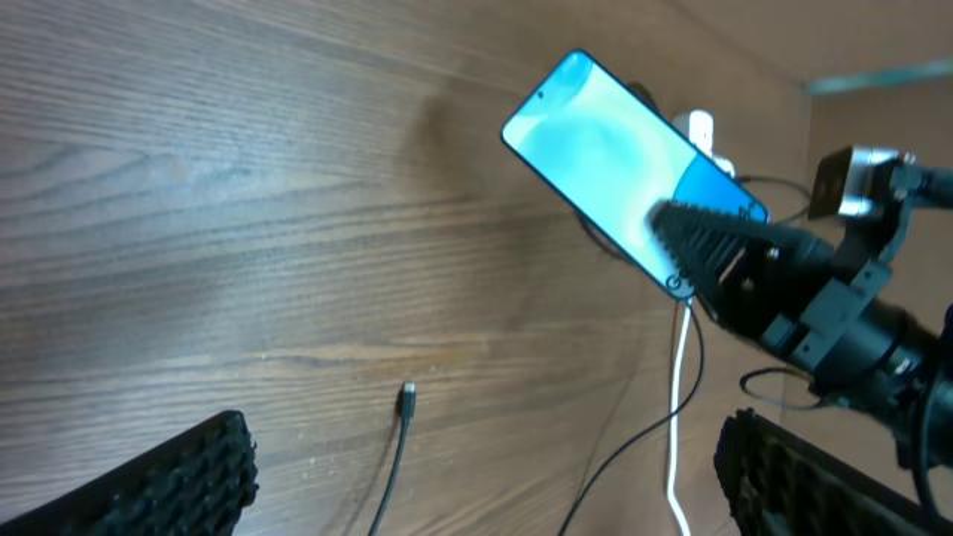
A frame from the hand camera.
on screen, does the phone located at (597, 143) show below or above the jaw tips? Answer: Above
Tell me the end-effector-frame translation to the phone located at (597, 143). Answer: Right by 7.4 centimeters, up by 1.0 centimeters and forward by 23.0 centimeters
